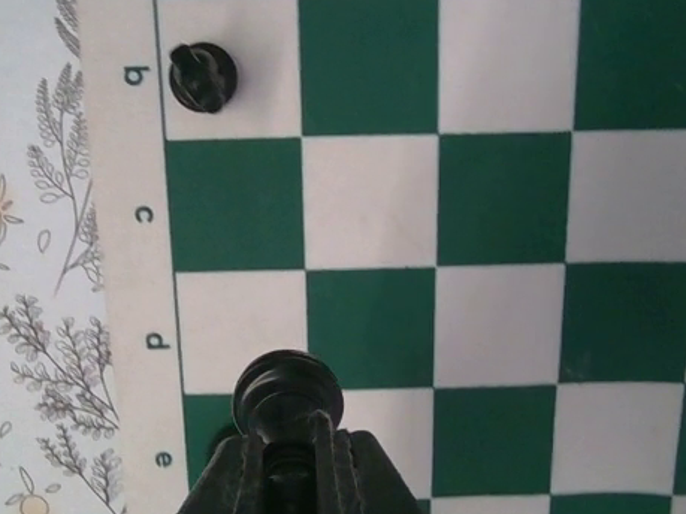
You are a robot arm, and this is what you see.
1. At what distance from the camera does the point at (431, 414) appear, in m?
I'd estimate 0.196 metres.
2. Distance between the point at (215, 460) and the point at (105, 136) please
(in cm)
Somewhere around 11.6 centimetres.
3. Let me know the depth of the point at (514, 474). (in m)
I'd say 0.203 metres.
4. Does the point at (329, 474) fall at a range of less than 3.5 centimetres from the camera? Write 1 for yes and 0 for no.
0
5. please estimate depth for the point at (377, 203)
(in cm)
It's roughly 18.0 centimetres from the lens.
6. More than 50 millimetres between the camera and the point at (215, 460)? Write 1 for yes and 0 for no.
1
